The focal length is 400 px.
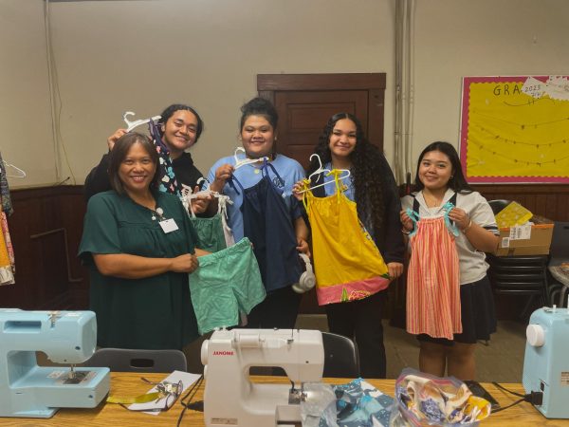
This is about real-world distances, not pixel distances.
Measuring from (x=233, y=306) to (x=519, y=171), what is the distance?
9.99ft

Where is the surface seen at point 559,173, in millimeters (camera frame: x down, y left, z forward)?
(-359, -2444, 3551)

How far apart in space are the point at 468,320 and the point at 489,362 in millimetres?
1383

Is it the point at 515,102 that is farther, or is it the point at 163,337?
the point at 515,102

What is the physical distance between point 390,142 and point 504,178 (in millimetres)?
1068

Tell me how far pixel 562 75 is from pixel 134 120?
381cm

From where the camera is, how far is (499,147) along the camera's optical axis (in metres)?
3.53

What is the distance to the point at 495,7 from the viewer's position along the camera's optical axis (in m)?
3.43

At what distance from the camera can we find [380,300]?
6.88 ft

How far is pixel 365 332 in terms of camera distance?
2.08 m

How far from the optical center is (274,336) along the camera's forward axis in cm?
111

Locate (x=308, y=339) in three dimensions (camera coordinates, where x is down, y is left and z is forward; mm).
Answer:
(346, -67, 1099)

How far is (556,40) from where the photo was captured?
346 centimetres

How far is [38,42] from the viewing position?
11.5 feet

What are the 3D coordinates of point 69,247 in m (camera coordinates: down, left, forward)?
(0.32, 2.06, 3.83)

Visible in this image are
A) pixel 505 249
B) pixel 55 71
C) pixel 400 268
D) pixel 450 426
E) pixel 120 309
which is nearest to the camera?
pixel 450 426

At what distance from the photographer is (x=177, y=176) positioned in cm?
209

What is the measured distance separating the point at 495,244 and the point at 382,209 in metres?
0.56

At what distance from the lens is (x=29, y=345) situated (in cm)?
117

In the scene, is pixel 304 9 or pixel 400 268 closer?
pixel 400 268

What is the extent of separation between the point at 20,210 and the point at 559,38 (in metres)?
4.77

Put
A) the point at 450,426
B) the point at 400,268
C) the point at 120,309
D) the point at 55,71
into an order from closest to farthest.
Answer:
the point at 450,426 < the point at 120,309 < the point at 400,268 < the point at 55,71
